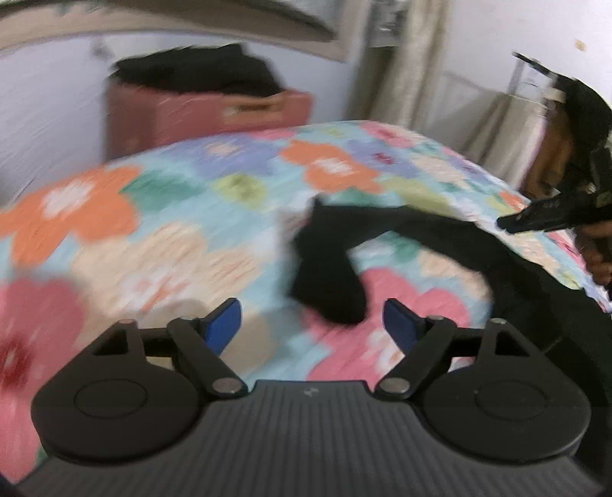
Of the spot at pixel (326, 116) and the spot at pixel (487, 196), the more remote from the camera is the spot at pixel (326, 116).
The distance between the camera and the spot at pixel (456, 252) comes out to 30.6cm.
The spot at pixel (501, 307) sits 24.1cm from the camera.
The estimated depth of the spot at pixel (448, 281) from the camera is 26.3cm.
